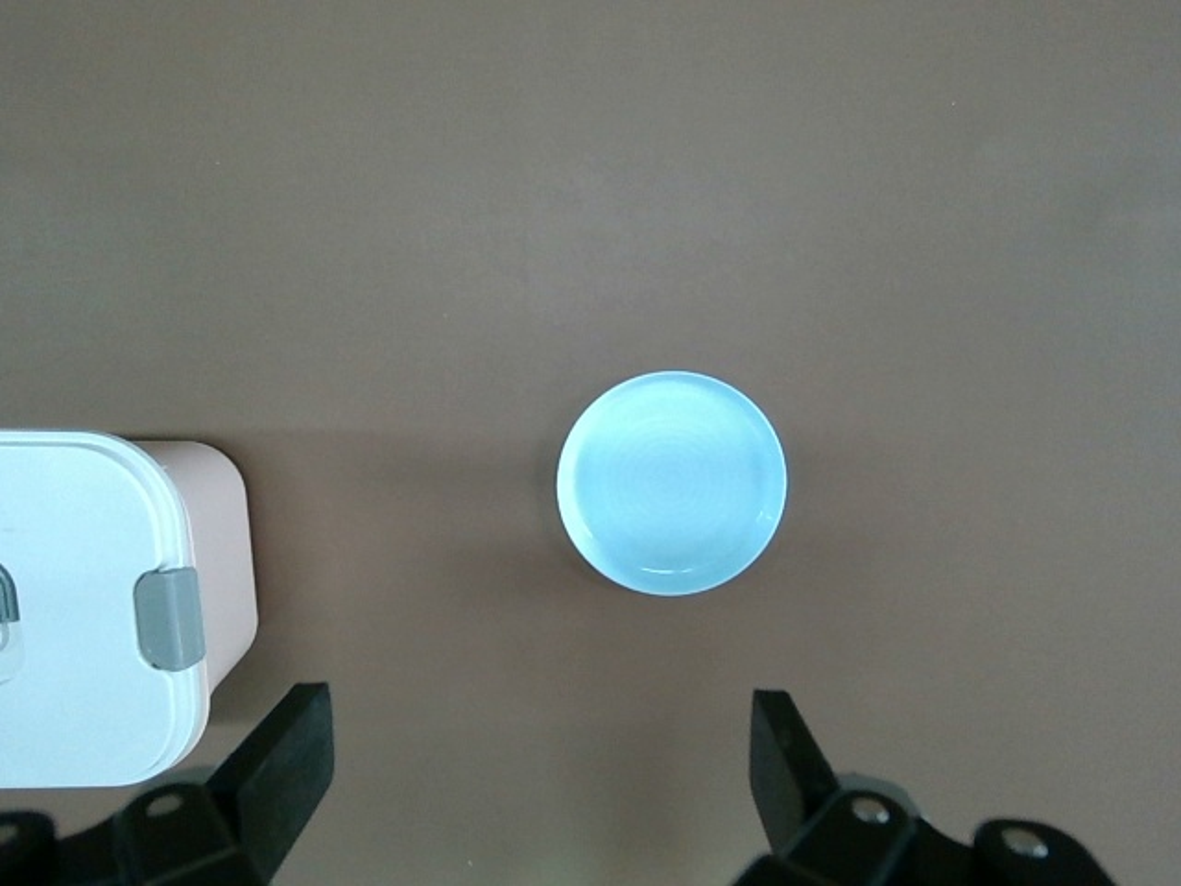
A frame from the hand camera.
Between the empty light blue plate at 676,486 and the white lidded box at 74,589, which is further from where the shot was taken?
The empty light blue plate.

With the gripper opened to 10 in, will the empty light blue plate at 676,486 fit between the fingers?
Yes.

